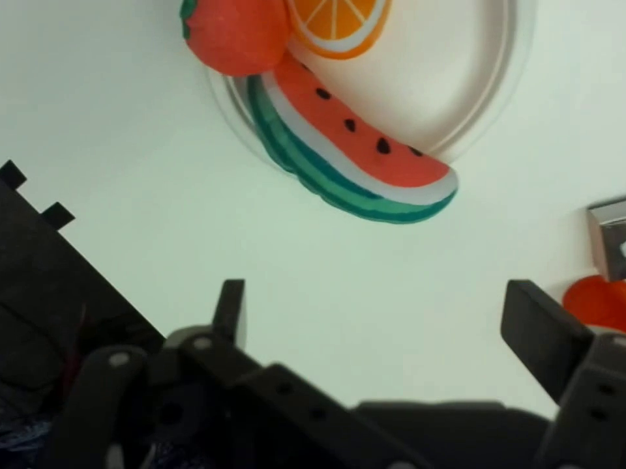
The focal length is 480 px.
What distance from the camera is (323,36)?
0.775ft

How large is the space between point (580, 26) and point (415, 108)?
0.298 feet

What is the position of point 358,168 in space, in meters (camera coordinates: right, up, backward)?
(0.024, 0.035, -0.258)

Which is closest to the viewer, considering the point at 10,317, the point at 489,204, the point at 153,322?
the point at 489,204

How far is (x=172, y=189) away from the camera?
0.340m

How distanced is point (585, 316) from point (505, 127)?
0.140 metres

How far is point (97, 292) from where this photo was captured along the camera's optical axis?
146.3 cm

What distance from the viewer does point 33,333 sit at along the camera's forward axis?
62.40 inches

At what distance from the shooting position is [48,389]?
1.744 m

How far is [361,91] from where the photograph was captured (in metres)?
0.288

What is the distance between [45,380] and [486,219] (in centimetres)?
186.1

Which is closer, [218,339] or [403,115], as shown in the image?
[218,339]

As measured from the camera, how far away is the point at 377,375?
0.421 m

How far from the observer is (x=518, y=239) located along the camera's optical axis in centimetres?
33.4

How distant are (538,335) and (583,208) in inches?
8.33

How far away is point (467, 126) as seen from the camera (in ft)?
0.966

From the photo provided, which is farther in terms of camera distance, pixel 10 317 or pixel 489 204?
pixel 10 317

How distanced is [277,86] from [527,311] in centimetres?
16.9

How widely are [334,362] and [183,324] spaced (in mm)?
136

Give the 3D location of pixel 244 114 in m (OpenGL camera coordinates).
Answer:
(-0.044, 0.077, -0.306)

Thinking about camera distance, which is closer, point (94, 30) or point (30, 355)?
point (94, 30)

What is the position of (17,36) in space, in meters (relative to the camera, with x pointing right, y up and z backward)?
(-0.187, 0.125, -0.292)

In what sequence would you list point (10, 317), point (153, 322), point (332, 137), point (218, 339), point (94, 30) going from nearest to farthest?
point (218, 339), point (332, 137), point (94, 30), point (153, 322), point (10, 317)
